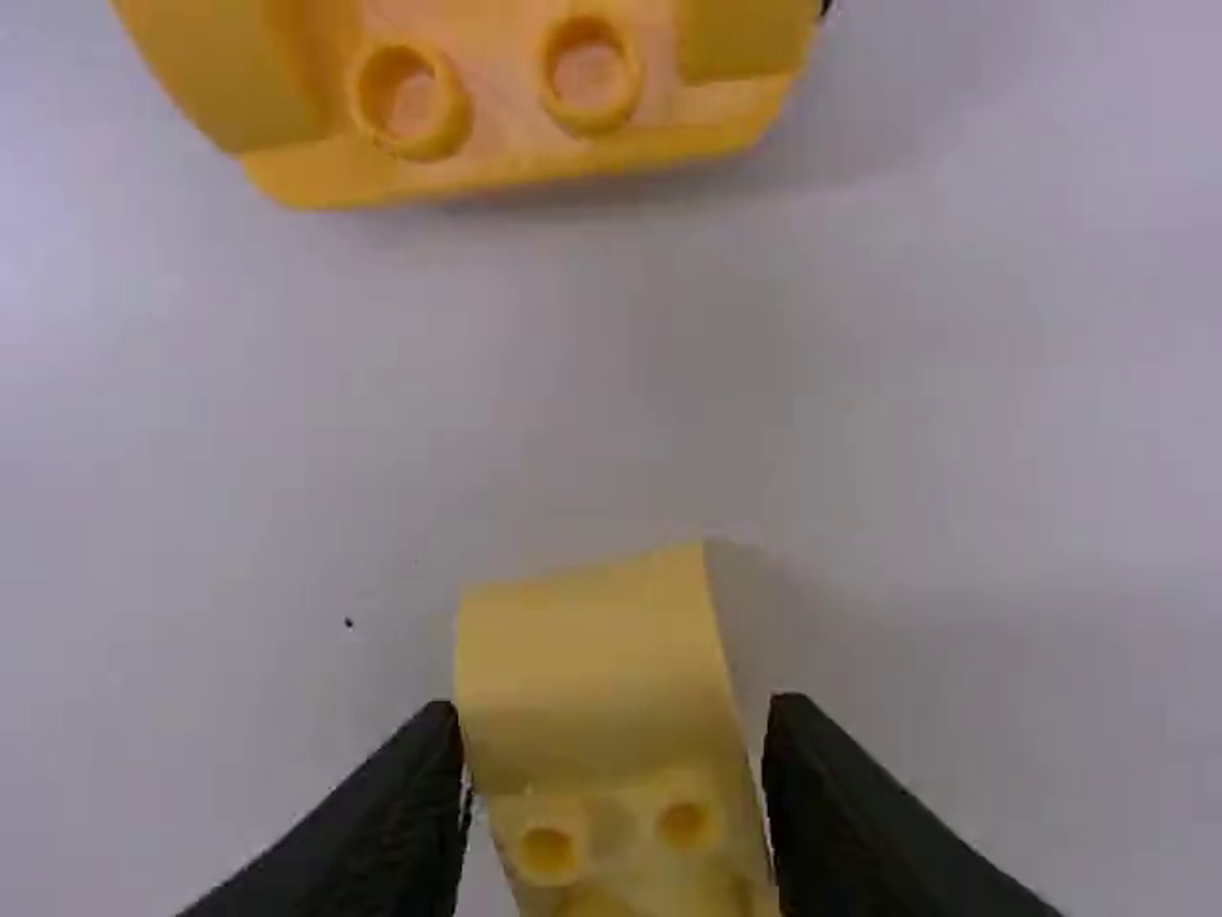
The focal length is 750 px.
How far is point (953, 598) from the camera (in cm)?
9.9
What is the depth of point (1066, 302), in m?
0.088
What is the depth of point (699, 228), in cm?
8.8
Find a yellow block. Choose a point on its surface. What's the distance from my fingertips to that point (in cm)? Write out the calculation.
Where the fingertips would meet: pixel (618, 742), depth ≈ 9.5 cm
Yellow block: pixel (592, 679), depth ≈ 8.1 cm
Forward = object depth - fingertip depth = 8.1 - 9.5 = -1.4 cm
Right of the fingertips ≈ -0.3 cm
Down from the fingertips ≈ -1.2 cm
Total distance = sqrt(forward^2 + right^2 + down^2) = sqrt((-1.4)^2 + (-0.3)^2 + (-1.2)^2) = 1.9 cm
